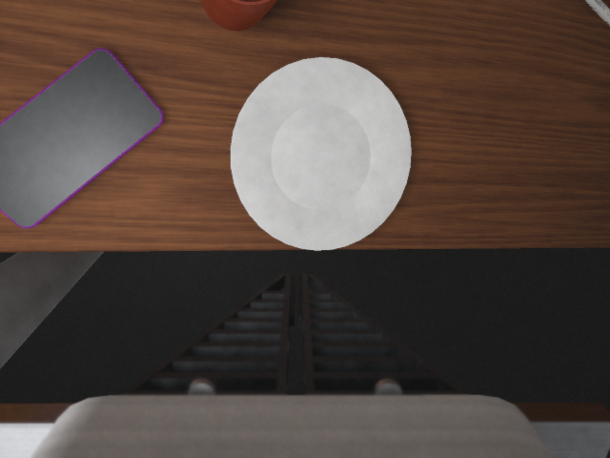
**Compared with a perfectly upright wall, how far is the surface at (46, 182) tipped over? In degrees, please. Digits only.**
90

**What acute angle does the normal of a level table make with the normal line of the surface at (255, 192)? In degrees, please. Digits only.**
15

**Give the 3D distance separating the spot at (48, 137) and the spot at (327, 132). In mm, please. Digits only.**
248

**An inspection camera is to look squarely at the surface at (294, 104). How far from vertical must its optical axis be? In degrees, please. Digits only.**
23

